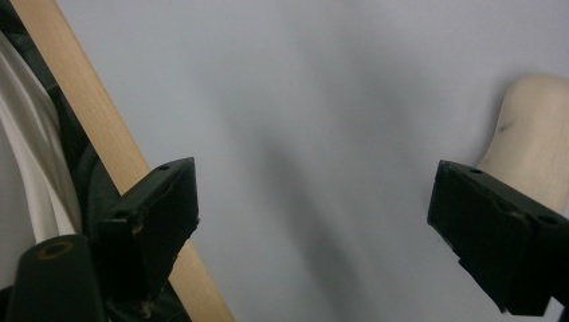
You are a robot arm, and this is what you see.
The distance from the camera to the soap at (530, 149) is 0.142 m.
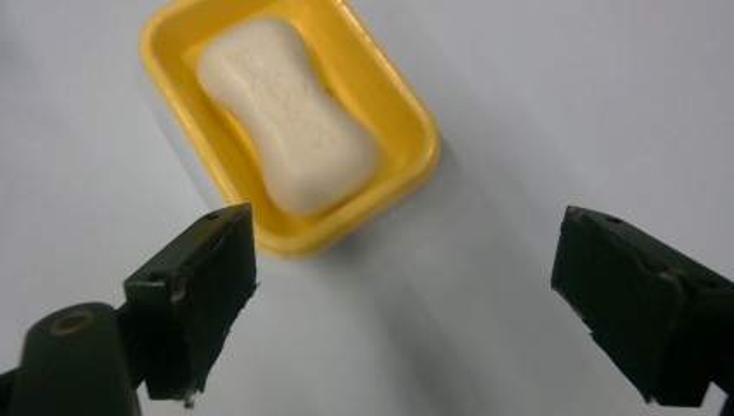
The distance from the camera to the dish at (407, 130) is 0.171 m.
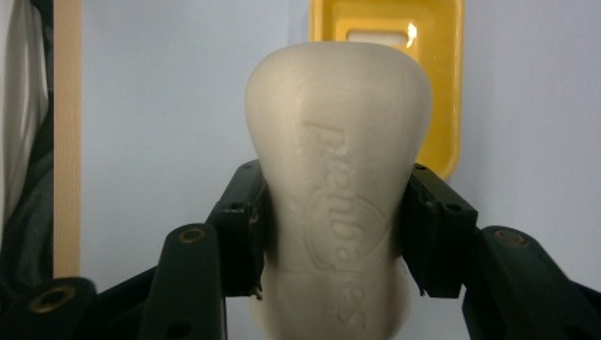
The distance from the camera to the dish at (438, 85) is 0.197 m.
